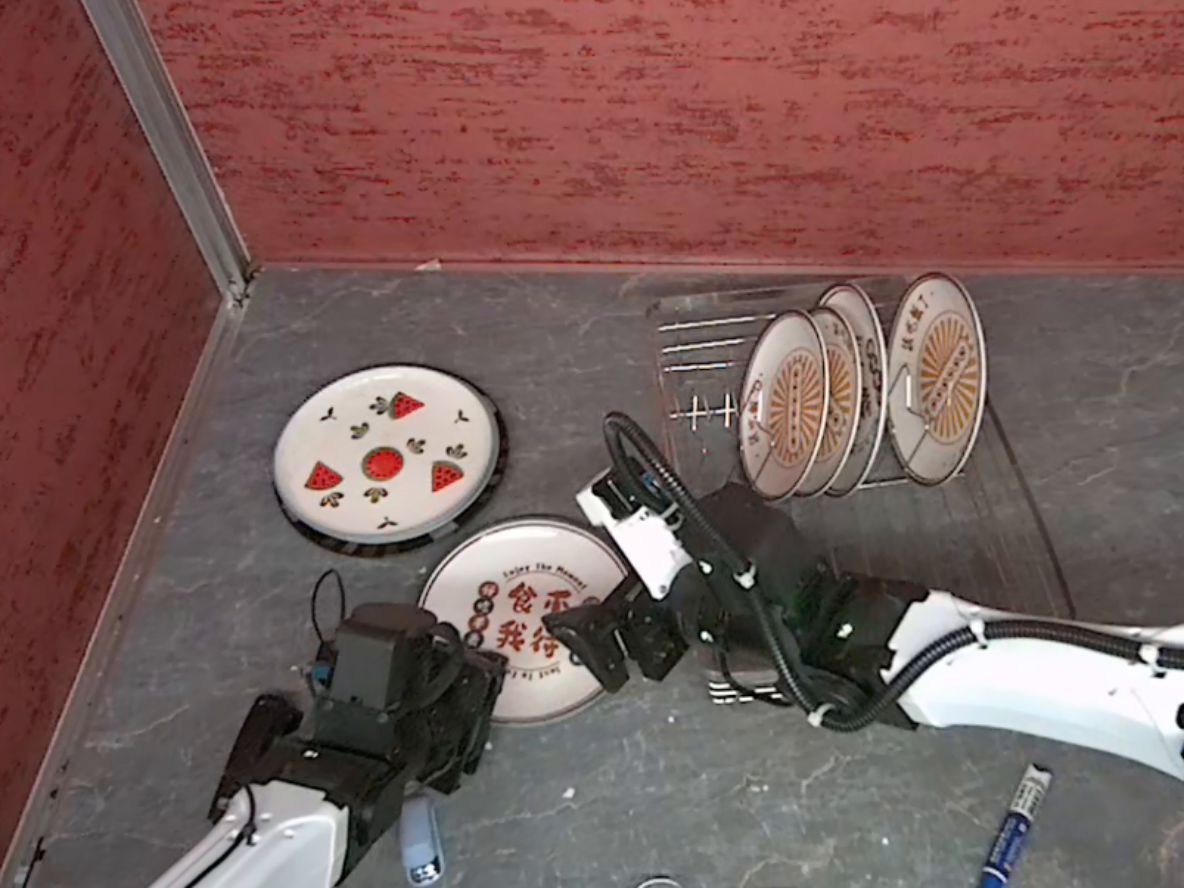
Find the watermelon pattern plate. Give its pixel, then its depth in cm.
(382, 453), 104.2 cm
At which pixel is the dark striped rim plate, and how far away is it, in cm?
(382, 458), 104.1 cm
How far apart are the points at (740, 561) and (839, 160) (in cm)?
64.6
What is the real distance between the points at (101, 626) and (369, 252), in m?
0.497
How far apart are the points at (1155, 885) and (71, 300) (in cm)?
103.7
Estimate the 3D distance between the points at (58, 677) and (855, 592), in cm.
72.8
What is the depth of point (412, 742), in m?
0.729
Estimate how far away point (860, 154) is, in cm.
115.3
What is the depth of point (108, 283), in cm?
102.4
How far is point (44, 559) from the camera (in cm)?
92.2
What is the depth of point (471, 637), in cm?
94.3
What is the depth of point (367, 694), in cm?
68.8
